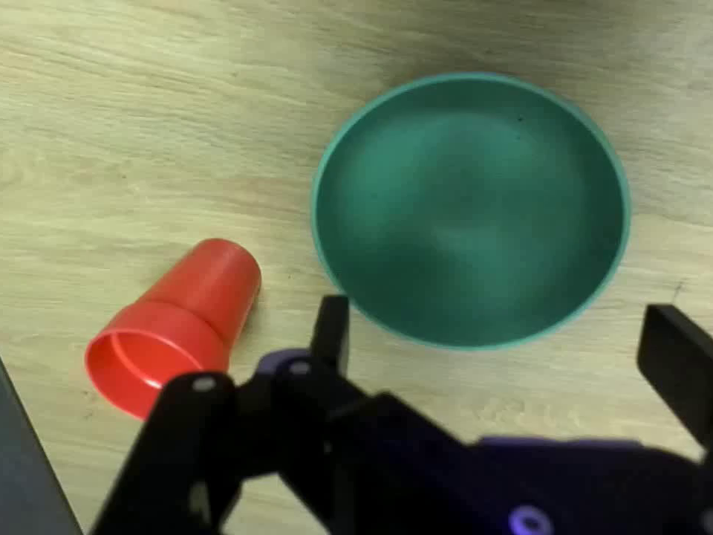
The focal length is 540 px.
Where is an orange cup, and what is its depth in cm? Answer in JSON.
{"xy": [167, 339], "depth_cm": 28.7}
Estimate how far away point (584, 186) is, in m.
0.29
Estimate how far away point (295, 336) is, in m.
0.42
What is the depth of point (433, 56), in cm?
29.0
